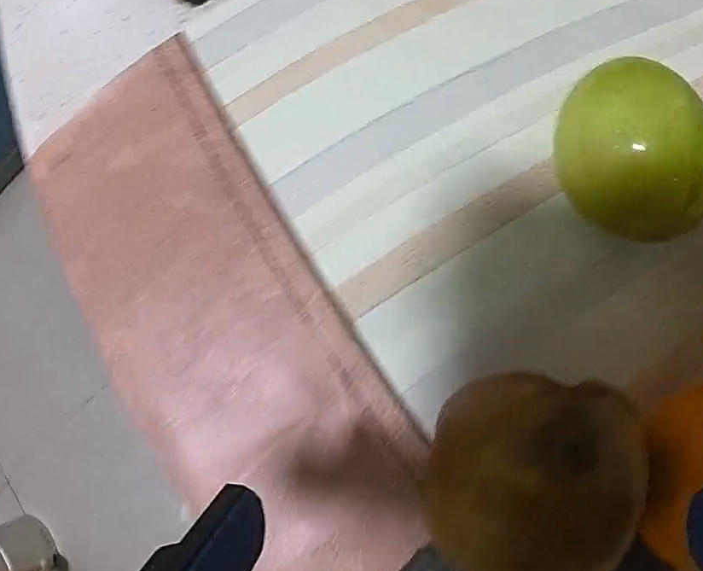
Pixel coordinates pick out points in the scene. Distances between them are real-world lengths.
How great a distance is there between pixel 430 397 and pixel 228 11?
173 mm

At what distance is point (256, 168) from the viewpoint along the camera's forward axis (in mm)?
183

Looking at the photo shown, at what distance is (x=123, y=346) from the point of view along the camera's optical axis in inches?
7.17

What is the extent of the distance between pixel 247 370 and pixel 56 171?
0.407 feet

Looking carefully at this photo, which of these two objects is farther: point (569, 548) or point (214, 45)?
point (214, 45)

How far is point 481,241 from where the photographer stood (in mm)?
170

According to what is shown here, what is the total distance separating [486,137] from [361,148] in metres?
0.044

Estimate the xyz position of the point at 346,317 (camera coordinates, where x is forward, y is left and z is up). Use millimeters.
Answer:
(172, 2, -10)

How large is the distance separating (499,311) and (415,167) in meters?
0.057

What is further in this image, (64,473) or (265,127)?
(64,473)

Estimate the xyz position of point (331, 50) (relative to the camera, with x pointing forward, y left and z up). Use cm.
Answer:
(18.6, 1.1, 8.9)

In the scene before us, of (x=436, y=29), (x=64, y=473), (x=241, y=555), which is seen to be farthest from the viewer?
(x=64, y=473)

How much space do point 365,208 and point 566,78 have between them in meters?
0.090

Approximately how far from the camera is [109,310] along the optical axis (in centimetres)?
18.5

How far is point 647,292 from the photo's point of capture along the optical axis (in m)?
0.160

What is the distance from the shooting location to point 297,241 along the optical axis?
17.8cm

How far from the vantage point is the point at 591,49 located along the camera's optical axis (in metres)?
0.174

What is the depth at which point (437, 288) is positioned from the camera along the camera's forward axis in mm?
170

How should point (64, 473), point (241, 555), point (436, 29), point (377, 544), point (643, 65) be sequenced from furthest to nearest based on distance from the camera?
point (64, 473), point (436, 29), point (377, 544), point (643, 65), point (241, 555)

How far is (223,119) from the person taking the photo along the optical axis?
7.40 inches

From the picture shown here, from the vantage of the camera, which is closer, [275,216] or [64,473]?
[275,216]

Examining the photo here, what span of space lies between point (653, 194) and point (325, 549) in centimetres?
15.3

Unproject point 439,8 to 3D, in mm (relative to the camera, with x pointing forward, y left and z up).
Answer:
(184, -29, 109)
